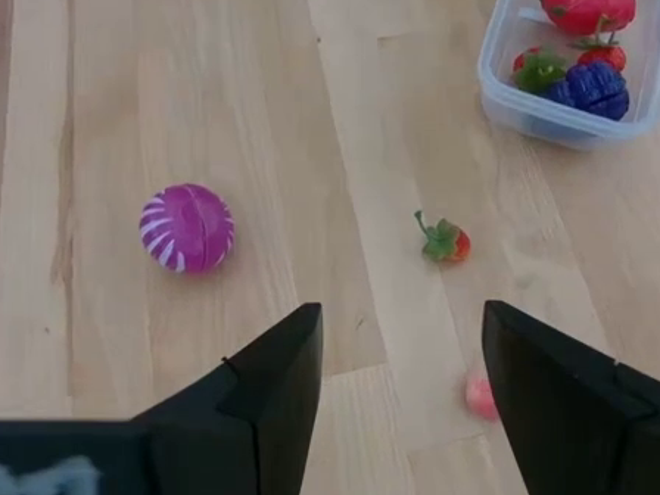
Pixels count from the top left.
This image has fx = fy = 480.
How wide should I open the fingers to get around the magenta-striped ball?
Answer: 0.052 m
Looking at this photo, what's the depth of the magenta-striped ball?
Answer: 0.275 m
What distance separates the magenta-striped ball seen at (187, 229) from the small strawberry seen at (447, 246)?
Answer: 0.159 m
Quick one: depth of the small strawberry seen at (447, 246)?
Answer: 0.305 m
